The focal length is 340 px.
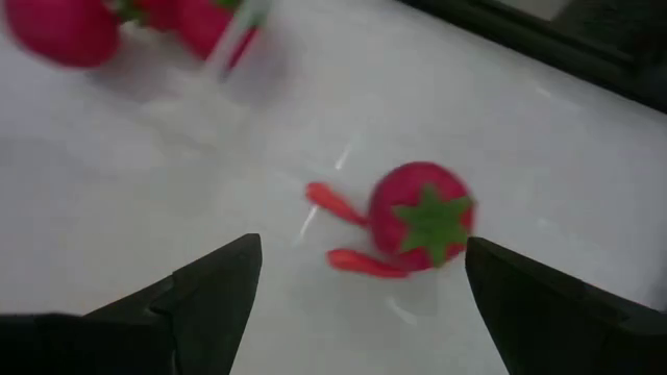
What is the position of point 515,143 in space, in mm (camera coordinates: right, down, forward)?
(136, -35, 255)

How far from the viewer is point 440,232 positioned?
0.606ft

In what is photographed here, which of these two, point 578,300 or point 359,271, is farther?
point 359,271

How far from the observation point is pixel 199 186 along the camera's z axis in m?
0.26

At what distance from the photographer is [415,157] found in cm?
25.7

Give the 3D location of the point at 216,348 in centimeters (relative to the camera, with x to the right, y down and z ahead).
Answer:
(-2.7, 3.5, 7.5)

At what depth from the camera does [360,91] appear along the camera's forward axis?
27.0cm

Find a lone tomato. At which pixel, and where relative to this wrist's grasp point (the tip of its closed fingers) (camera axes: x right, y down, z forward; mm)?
(421, 213), offset (36, -6, 76)

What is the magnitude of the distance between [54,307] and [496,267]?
0.31 m

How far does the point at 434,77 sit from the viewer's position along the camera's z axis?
26.9 centimetres

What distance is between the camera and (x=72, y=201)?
0.27 metres

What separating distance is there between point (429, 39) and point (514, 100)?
0.08 meters

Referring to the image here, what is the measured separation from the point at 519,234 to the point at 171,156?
10.66 inches

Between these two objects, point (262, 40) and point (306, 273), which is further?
point (262, 40)

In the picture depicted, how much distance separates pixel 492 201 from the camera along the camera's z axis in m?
0.25

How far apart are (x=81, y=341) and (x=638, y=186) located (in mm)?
325

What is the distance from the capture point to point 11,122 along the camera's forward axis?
28.4 centimetres

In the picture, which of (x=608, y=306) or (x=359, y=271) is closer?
(x=608, y=306)
